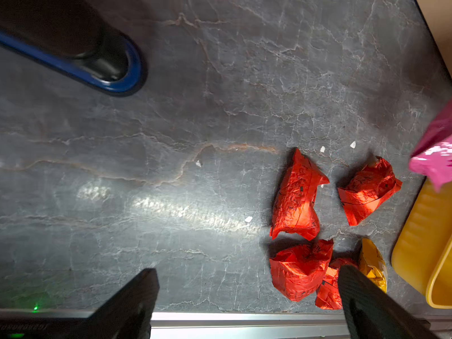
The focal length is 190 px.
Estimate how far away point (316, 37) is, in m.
0.190
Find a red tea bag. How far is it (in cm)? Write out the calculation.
Location: (298, 264)
Edges: (272, 279), (327, 266)
Apparent span = √((327 − 272)² + (279 − 266)²) = 57 px
Real span ≈ 6.6 cm
Distance = focal length × real span / apparent span = 190 × 6.6 / 57 = 22.0 cm
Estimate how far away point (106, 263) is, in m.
0.166
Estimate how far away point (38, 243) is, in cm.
14.5
